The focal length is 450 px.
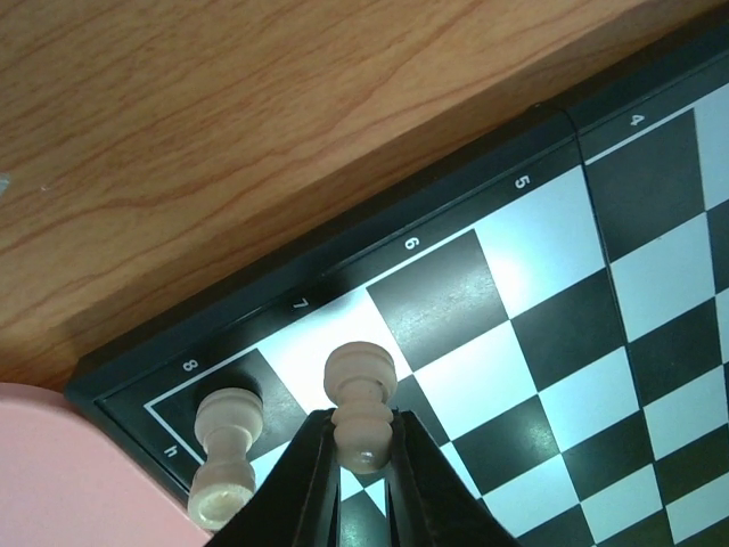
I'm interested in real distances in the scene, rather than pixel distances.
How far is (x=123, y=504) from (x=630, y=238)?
0.17 m

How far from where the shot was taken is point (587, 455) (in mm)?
159

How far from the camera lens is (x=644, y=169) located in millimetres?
117

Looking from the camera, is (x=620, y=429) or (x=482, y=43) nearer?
(x=482, y=43)

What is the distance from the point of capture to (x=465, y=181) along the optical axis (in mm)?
109

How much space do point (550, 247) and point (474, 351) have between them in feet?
0.12

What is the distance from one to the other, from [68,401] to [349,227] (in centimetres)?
8.6

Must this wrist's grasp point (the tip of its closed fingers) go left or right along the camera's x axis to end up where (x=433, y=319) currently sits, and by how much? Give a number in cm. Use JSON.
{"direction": "right", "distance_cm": 1.9}

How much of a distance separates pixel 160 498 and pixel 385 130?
0.13 metres

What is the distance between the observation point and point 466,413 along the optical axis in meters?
0.14

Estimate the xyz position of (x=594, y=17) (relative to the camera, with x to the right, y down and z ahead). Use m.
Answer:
(0.061, -0.067, 0.115)

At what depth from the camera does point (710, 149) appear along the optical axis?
11.9 centimetres

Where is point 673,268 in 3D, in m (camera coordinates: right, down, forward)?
(0.095, -0.002, 0.133)

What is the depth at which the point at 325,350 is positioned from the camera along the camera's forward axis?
4.66 inches

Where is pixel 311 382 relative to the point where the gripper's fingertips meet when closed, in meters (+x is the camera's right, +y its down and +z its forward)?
(-0.014, -0.005, 0.026)

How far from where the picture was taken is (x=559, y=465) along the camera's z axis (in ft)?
0.52

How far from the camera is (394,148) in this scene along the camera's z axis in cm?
11.8

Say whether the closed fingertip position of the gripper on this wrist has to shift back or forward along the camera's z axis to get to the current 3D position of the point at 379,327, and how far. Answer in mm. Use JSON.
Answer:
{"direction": "forward", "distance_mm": 24}

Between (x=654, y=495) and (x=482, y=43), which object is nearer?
(x=482, y=43)

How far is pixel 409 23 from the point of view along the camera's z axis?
106 mm

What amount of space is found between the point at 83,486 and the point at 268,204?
0.10 meters

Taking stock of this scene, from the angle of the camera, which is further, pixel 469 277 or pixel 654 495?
pixel 654 495

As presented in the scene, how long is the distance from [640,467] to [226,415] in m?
0.16

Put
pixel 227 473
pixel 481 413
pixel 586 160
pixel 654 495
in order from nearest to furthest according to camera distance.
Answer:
1. pixel 227 473
2. pixel 586 160
3. pixel 481 413
4. pixel 654 495

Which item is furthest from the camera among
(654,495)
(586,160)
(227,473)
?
(654,495)

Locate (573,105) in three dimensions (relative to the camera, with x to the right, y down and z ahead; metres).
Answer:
(0.053, -0.042, 0.109)

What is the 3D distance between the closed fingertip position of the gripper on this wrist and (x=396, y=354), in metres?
0.03
